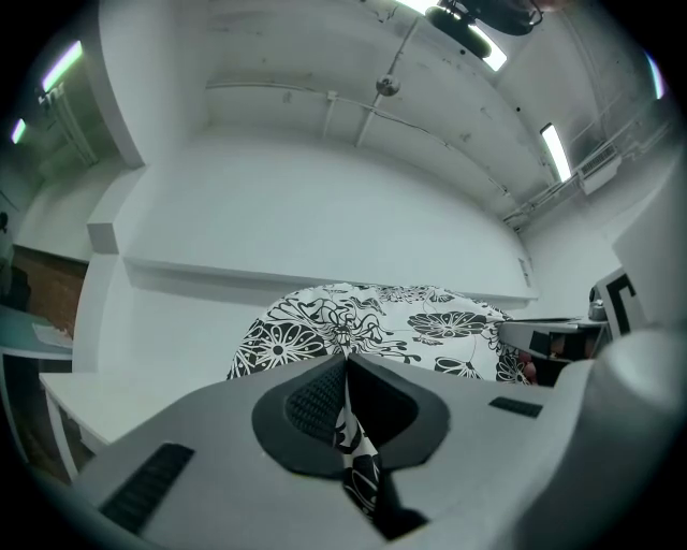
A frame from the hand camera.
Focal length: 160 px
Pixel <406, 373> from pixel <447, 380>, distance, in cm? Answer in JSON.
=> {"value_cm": 2.1}
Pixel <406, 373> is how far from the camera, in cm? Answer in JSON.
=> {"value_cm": 7.4}
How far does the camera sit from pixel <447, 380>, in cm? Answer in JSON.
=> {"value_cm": 6.2}
